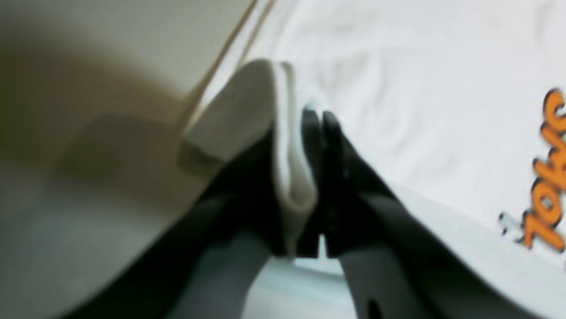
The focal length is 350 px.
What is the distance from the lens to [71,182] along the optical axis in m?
0.151

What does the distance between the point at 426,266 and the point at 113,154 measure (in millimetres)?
141

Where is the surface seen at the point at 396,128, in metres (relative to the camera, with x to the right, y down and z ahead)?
(0.073, -0.020, 0.217)

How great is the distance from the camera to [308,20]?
0.200 metres

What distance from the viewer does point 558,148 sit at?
28.0 cm

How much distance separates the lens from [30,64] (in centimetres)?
14.9

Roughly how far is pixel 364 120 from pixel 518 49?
0.569ft

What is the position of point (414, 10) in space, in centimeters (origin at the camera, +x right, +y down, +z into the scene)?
(9.2, -10.4, 23.3)

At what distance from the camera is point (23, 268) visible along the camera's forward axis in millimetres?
143

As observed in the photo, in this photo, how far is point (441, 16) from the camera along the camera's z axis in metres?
0.242

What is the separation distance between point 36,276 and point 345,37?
194mm

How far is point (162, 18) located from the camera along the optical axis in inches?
6.74

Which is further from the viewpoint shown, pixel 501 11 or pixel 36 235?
pixel 501 11

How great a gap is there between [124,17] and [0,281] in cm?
12.1

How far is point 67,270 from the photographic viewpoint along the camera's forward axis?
148mm

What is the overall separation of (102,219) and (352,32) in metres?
0.170

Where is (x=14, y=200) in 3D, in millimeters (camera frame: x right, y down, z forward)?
(-106, 16, 144)

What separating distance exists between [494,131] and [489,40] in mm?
73

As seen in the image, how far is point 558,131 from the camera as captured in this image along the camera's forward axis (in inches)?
11.09

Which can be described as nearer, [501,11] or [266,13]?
[266,13]
